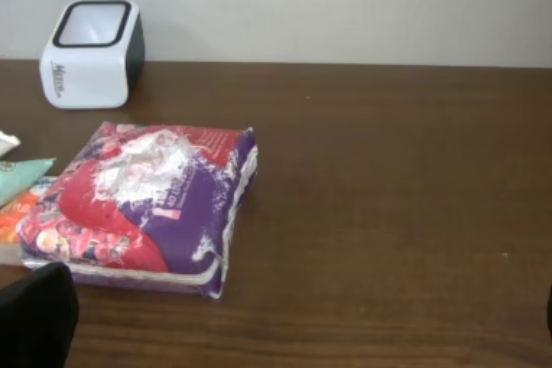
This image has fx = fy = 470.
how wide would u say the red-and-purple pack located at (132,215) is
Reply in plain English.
The true width of the red-and-purple pack located at (132,215) is 12.0 cm.

